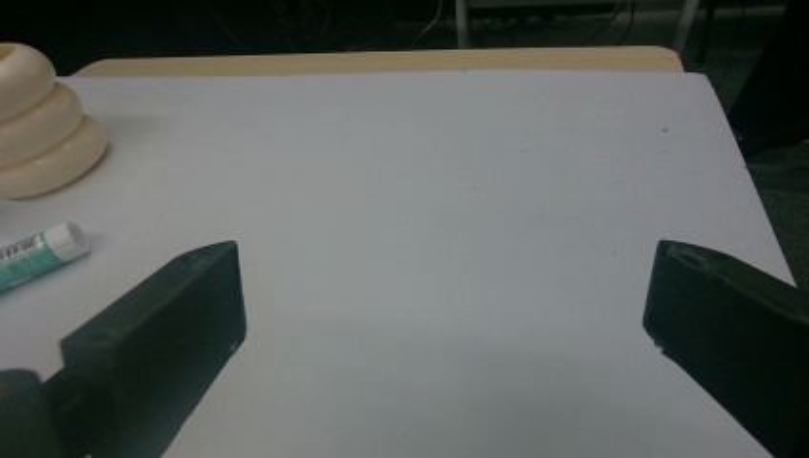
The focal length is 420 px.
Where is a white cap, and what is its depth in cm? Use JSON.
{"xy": [65, 239], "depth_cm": 28.1}
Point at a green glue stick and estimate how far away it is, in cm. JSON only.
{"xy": [41, 252], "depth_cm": 27.7}
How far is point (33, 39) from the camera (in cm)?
110.6
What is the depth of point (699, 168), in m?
0.268
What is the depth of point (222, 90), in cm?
45.4
